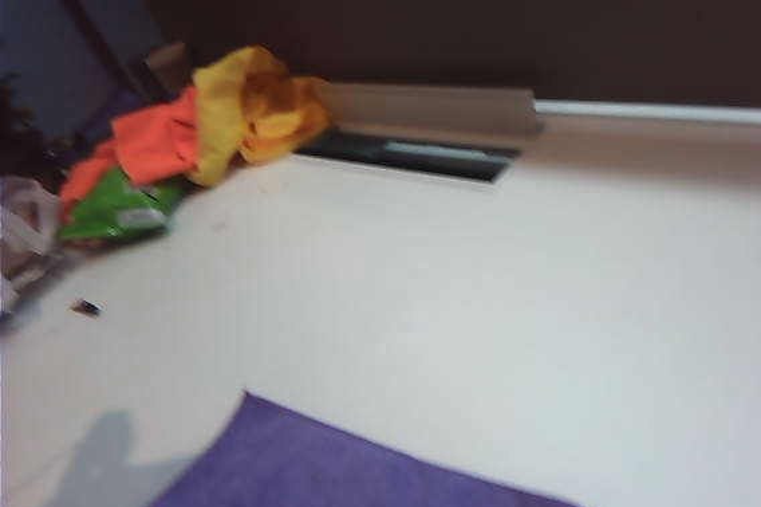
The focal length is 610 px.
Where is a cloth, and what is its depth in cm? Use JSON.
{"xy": [257, 113], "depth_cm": 87.1}
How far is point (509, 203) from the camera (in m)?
0.611
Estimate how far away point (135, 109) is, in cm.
89.4
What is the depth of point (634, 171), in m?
0.585
